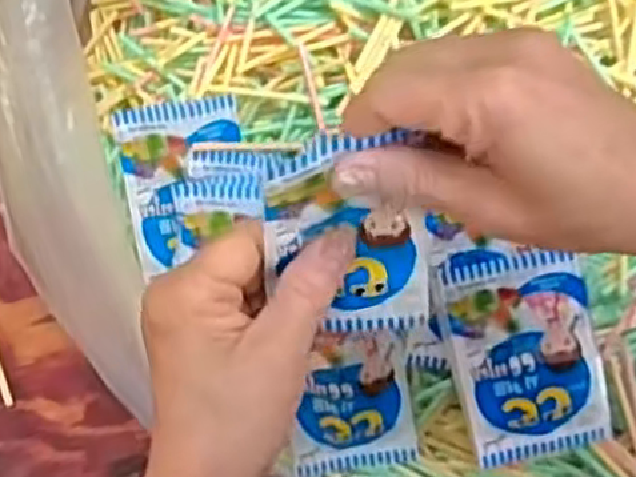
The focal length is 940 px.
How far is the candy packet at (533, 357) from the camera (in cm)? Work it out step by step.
Edges: (496, 244), (543, 457)
True size ≈ 10.8 cm
Apparent size = √((543 - 496)² + (457 - 244)²) = 218 px
Distance = focal length × true size / apparent size = 940 × 10.8 / 218 = 46.6 cm
